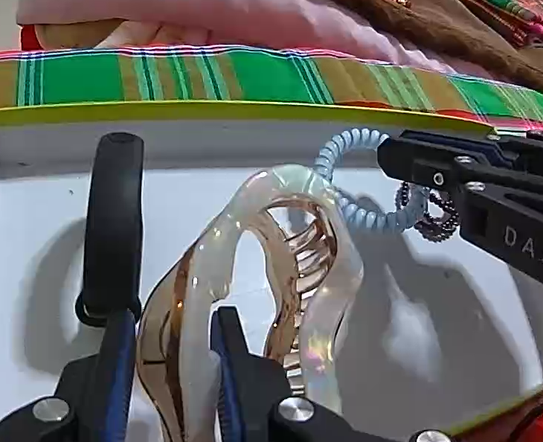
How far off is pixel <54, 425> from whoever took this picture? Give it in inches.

Depth: 2.6 in.

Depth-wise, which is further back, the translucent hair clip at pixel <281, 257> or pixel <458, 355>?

Looks like pixel <458, 355>.

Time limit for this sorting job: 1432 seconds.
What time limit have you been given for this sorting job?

The time limit for this sorting job is 1432 seconds.

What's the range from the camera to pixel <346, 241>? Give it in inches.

Close to 4.8 in.

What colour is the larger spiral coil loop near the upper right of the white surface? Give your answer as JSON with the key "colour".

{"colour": "light blue"}

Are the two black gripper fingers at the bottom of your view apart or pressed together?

Apart

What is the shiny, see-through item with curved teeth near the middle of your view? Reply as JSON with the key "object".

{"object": "hair claw clip"}

